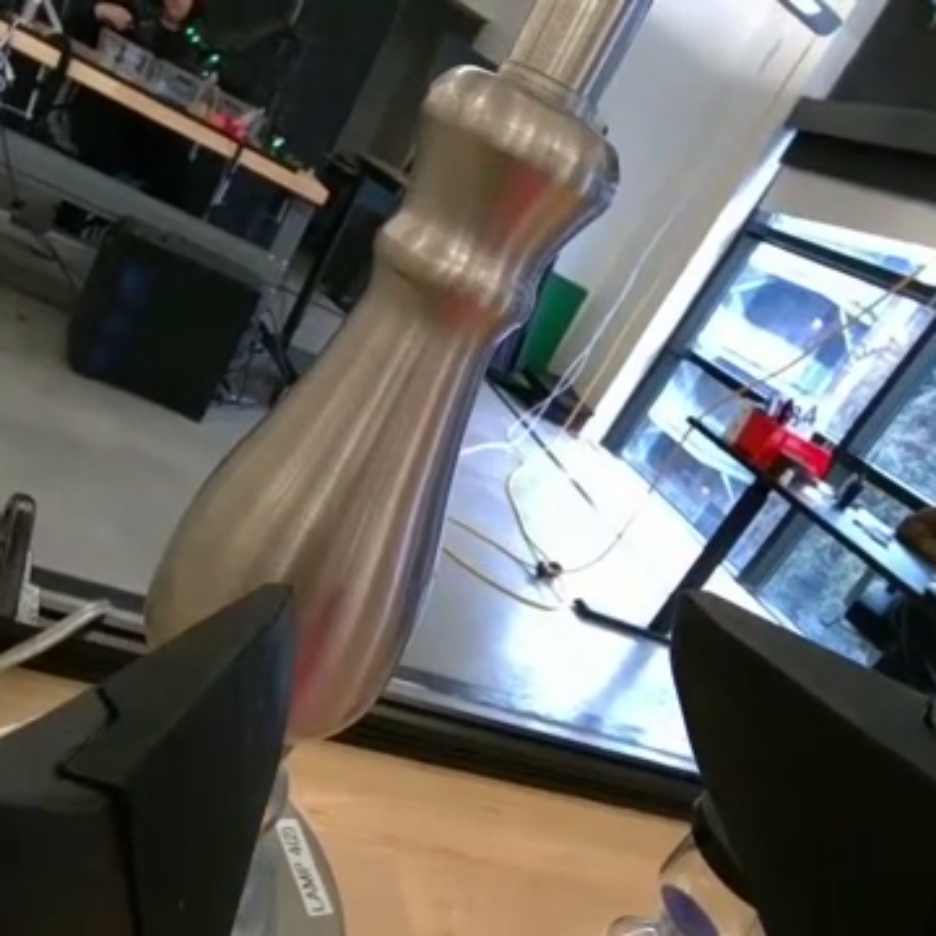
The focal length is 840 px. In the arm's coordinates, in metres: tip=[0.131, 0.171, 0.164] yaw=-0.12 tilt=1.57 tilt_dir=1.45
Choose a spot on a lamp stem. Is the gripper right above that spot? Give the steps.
Lamp stem: at (396, 414)
Spot straight below the gripper: below the image
Offset right in the image ≈ -0.016 m
Offset up in the image ≈ 0.063 m
Image right, in the arm's axes = (cos(yaw), sin(yaw)) = (cos(-0.12), sin(-0.12)) = (0.993, -0.120)
Image up, in the arm's axes = (-sin(yaw), cos(yaw)) = (0.120, 0.993)
Move = offset right × image right + offset up × image up = -0.016 × (0.993, -0.120) + 0.063 × (0.120, 0.993) = (-0.008, 0.064) m
Goal = tip + move = (0.131, 0.171) + (-0.008, 0.064) = (0.123, 0.235) m
Length of the move = √((-0.008)² + 0.064²) = 0.064 m
Lined up (within 0.02 m)? 0.064 ≥ 0.02, so no
